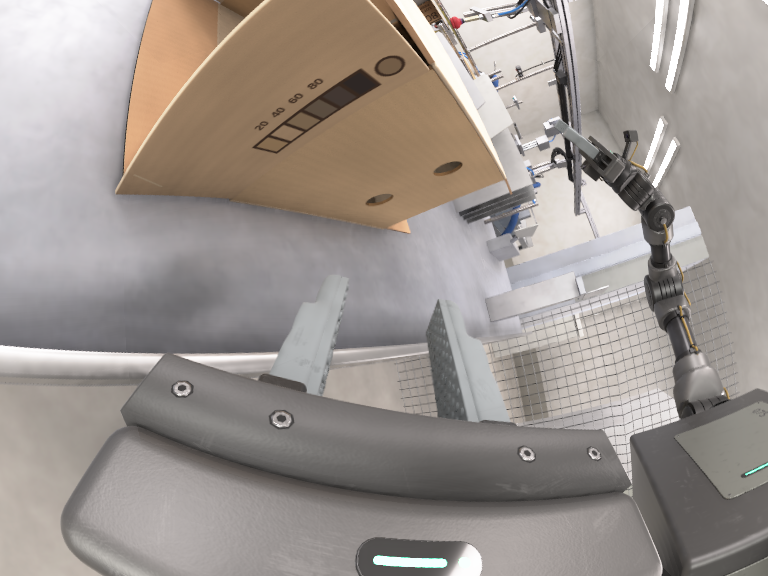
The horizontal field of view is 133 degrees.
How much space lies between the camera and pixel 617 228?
4.96m

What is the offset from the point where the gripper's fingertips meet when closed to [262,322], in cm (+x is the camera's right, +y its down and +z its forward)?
(-8.4, 1.5, 5.8)

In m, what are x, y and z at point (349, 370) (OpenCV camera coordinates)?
(-0.183, 0.438, 1.715)

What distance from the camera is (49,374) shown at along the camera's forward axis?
6.8 cm

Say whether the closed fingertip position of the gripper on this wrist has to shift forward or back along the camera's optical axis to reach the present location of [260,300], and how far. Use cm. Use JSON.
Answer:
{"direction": "forward", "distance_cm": 6.2}

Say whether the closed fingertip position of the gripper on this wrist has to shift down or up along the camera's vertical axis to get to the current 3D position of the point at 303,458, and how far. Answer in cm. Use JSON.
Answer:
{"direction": "down", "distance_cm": 2.0}

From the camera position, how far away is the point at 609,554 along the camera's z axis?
0.04 meters

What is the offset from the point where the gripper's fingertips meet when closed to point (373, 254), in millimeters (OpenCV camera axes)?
(-14, -46, 217)

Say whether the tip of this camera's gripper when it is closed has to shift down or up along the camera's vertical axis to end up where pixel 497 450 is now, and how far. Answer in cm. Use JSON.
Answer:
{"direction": "down", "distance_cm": 2.5}

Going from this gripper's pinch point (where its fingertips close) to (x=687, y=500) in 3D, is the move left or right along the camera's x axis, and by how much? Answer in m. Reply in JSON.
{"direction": "right", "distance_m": 0.291}

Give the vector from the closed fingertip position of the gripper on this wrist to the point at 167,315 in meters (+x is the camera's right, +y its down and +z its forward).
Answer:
(-0.120, 0.006, 0.000)

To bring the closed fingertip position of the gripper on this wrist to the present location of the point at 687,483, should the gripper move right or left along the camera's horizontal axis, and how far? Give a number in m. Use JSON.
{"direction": "right", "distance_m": 0.318}

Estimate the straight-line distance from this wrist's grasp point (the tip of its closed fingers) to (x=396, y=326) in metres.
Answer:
0.22

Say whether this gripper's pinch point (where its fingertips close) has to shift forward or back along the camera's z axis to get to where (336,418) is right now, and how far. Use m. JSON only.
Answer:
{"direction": "back", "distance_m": 0.093}

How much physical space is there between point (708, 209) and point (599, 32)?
3.06 m

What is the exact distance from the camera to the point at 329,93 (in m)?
0.13

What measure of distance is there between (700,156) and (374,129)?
4.38 metres

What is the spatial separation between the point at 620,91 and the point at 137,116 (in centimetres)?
611.5

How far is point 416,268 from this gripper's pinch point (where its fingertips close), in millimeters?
318

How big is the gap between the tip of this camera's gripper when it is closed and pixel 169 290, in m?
0.12
